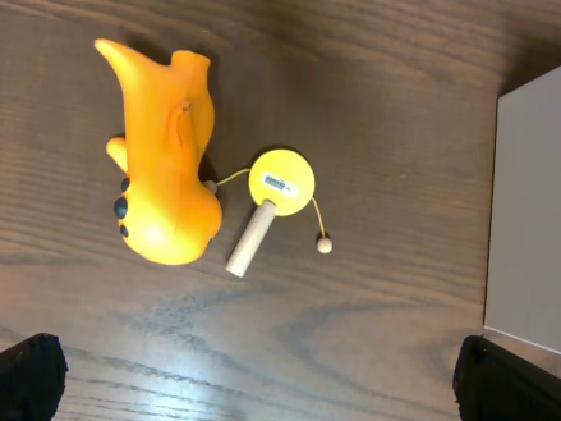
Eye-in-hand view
fingers to the orange toy animal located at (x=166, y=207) forward along the gripper's pointing direction ... 0.156 m
the orange toy animal side relative to gripper (left/right) ... left
